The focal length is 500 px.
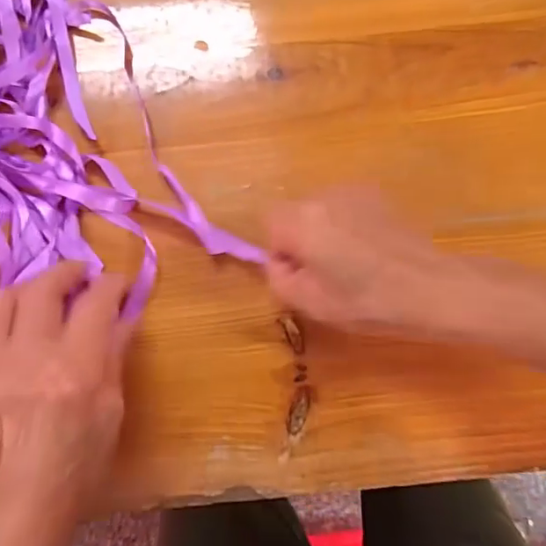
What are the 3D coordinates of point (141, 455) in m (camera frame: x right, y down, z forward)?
(-0.075, 0.103, 0.300)

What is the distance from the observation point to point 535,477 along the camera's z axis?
975 millimetres

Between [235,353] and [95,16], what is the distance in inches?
11.00

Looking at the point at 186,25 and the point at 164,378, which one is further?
the point at 186,25

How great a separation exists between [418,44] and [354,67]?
0.05m

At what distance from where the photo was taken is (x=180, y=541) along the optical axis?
1.762ft

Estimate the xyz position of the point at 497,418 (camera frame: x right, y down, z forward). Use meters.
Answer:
(0.124, 0.078, 0.286)

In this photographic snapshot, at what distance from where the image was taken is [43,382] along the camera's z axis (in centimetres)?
23.2

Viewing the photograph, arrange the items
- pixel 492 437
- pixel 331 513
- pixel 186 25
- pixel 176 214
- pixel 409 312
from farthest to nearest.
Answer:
pixel 331 513 > pixel 186 25 > pixel 176 214 > pixel 492 437 > pixel 409 312

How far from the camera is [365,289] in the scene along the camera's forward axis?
0.776 feet

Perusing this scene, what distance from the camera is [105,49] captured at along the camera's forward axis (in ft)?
1.20

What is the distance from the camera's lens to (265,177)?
33.5 cm

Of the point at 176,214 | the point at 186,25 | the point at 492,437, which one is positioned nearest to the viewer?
the point at 492,437

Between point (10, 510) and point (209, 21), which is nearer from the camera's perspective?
point (10, 510)

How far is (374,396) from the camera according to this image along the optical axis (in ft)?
0.98

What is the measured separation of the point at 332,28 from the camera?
0.37m

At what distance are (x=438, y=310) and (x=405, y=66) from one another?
211mm

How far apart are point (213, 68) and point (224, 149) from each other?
0.07 m

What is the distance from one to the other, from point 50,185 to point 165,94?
0.344ft

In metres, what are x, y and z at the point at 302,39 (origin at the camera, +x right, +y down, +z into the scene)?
(0.022, -0.180, 0.367)

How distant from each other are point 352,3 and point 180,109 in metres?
0.16

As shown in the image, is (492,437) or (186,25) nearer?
(492,437)

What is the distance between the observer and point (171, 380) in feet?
1.03
